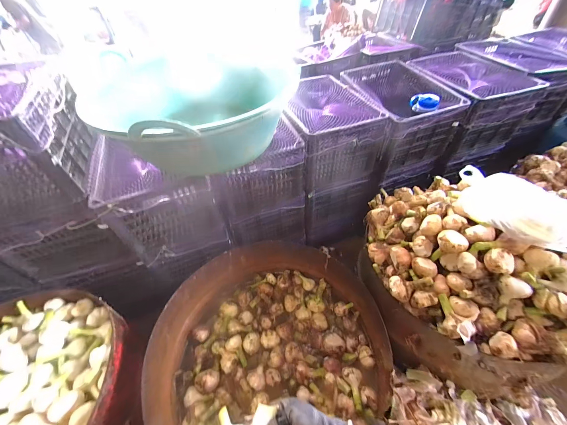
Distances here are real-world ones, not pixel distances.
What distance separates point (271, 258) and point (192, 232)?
288 mm

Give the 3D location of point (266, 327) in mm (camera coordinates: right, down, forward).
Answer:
(-53, 369, 780)

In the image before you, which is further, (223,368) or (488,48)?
(488,48)

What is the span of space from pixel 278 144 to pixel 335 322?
23.78 inches

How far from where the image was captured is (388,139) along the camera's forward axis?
3.067 ft

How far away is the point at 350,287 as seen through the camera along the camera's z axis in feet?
2.460

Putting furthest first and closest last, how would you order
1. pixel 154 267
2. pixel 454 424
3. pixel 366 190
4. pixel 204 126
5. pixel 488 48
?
pixel 488 48, pixel 366 190, pixel 154 267, pixel 454 424, pixel 204 126

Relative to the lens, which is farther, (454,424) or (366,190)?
(366,190)

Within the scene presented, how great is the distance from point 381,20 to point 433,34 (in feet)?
1.702

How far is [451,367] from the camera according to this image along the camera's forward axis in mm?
694

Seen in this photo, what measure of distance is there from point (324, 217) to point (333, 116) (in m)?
0.460

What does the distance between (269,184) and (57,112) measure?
625 millimetres

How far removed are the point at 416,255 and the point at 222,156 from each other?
0.562m

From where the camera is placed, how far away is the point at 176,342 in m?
0.714

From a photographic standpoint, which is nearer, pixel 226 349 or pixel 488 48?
pixel 226 349

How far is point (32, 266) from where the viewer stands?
29.43 inches

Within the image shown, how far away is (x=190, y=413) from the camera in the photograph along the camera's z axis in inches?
25.09

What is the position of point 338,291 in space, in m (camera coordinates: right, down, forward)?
(0.188, 0.272, 0.838)

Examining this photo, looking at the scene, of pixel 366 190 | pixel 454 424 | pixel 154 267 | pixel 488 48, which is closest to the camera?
pixel 454 424

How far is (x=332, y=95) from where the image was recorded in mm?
1028

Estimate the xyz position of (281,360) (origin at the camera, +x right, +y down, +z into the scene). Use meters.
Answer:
(-0.006, 0.433, 0.713)

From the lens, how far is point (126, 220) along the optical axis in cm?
68.8

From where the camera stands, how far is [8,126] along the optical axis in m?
0.497
